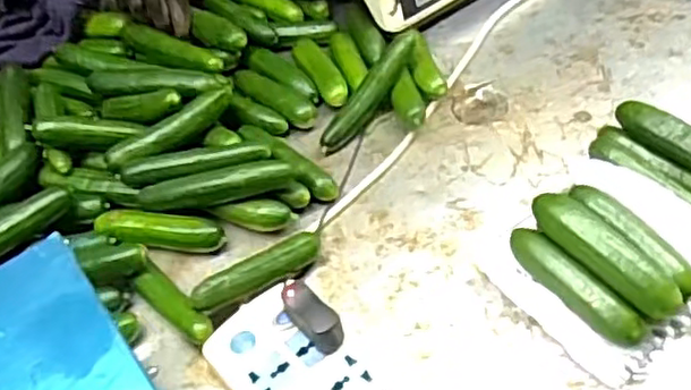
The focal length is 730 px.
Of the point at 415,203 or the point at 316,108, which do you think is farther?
the point at 316,108

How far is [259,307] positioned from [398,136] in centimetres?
24.9

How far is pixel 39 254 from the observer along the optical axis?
473 mm

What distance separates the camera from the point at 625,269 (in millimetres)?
534

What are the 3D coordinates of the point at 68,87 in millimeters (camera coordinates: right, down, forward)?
(-315, -122, 831)

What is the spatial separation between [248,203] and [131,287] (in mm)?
128

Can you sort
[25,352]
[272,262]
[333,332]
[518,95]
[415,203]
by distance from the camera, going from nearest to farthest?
[25,352] → [333,332] → [272,262] → [415,203] → [518,95]

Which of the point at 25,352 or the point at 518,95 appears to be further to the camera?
the point at 518,95

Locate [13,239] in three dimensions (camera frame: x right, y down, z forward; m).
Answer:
(-0.301, 0.040, 0.662)

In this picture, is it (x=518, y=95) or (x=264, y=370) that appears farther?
(x=518, y=95)

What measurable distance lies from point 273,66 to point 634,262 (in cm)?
43.9

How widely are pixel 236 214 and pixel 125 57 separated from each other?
0.954 feet

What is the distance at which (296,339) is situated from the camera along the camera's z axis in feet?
1.889

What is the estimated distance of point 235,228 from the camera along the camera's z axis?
68.0 centimetres

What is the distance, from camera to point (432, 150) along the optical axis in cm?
72.4

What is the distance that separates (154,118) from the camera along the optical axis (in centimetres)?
74.2

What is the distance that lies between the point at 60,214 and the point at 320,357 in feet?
0.967

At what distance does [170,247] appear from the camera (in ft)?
2.198

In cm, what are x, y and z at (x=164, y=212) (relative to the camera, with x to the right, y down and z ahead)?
(-16.8, 1.6, 67.9)

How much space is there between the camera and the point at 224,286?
1.975 feet

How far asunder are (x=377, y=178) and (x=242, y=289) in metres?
0.183

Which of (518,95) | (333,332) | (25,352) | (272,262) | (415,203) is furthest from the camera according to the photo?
(518,95)

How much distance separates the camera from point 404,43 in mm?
752
